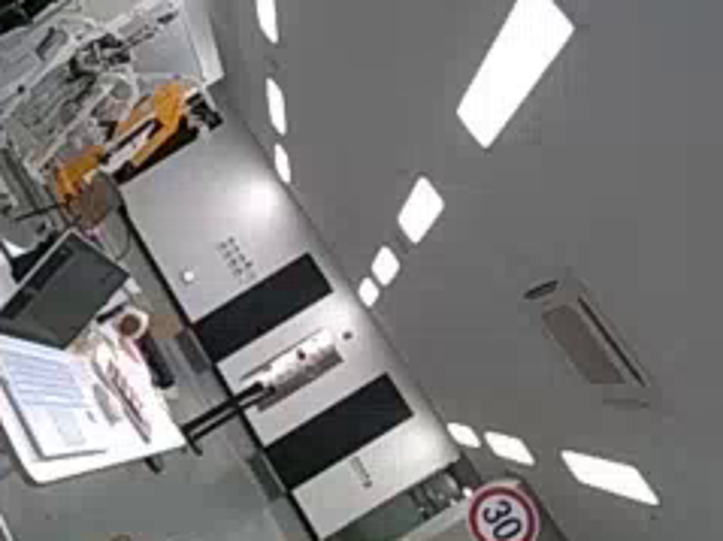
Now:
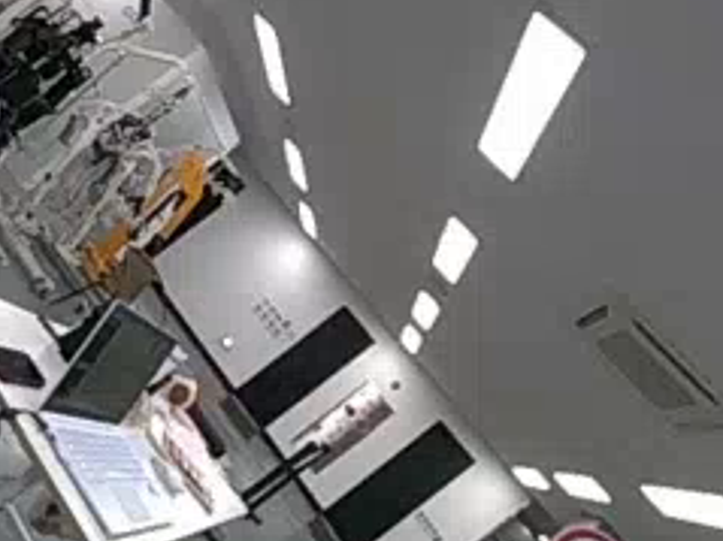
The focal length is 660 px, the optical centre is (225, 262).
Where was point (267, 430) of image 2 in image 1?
[219, 366]
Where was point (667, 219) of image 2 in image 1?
[625, 204]
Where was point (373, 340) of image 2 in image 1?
[332, 289]
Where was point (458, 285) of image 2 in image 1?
[419, 245]
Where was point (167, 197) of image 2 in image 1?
[142, 125]
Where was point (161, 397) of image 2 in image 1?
[111, 326]
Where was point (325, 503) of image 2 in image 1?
[266, 440]
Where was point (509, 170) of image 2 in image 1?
[483, 138]
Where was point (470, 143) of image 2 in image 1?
[448, 107]
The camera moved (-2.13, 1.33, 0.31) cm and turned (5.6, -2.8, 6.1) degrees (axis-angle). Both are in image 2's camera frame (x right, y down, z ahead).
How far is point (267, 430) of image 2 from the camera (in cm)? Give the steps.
Same point in image 1: (219, 366)
Lens distortion: small
Corrected for the turn = (219, 366) rotated by (-5.6, 2.8, -6.1) degrees = (266, 432)
Parallax in y = 432 − 430 = 2 px, too small to triangulate
Estimated depth ≈ 831.1 cm
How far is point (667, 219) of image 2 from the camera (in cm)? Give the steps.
Same point in image 1: (625, 204)
Lens distortion: small
Corrected for the turn = (625, 204) rotated by (-5.6, 2.8, -6.1) degrees = (662, 223)
Parallax in x = 662 − 667 = -5 px, too small to triangulate
Estimated depth ≈ 278.9 cm
